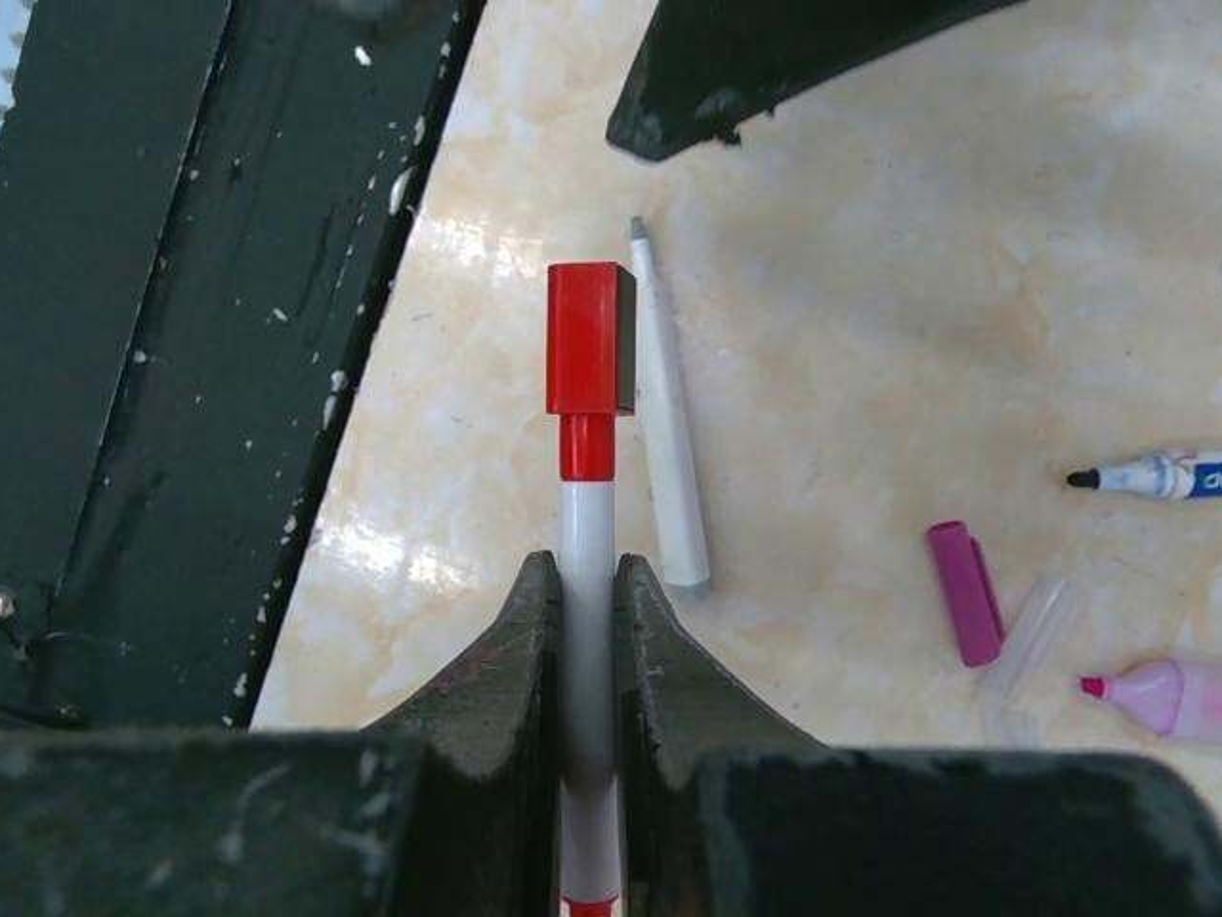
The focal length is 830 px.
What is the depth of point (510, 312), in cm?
24.4
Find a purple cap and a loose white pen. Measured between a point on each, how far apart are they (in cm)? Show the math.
Purple cap: pixel (965, 591), depth: about 23.8 cm
Loose white pen: pixel (671, 449), depth: about 23.9 cm
Difference in the image plane: about 9.4 cm
Depth difference = 23.9 - 23.8 = 0.1 cm
Total distance = sqrt(difference in the image plane^2 + depth difference^2) = sqrt(9.4^2 + 0.1^2) = 9.4 cm
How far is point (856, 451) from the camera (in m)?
0.245
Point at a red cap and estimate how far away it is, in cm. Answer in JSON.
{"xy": [592, 341], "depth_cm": 12.6}
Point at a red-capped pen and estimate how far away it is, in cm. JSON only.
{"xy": [585, 512], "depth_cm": 12.8}
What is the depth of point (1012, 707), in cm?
24.9
